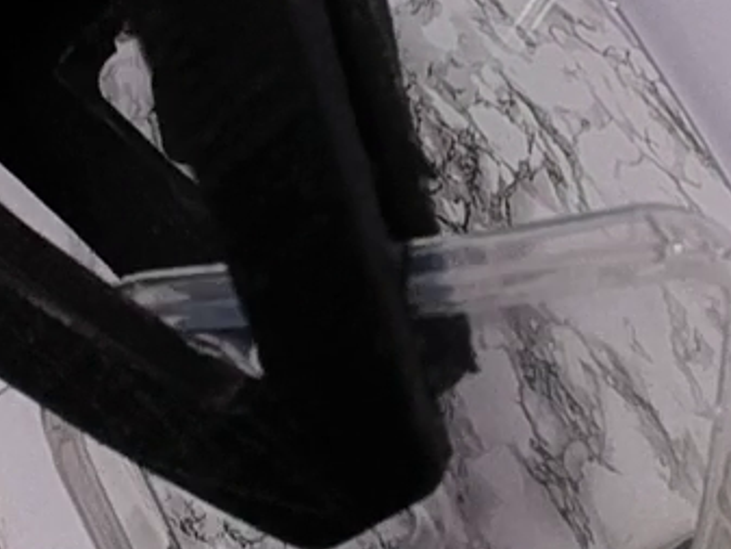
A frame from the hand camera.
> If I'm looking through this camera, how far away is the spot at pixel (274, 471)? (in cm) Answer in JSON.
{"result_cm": 5.6}
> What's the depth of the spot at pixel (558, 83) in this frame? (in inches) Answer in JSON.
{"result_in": 23.1}
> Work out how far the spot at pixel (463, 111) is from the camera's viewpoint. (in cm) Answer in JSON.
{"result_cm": 51.4}
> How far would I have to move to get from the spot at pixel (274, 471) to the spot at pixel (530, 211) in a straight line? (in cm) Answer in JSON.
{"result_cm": 44.9}
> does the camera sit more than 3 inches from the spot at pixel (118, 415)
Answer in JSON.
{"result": false}
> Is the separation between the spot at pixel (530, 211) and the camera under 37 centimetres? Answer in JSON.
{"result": false}
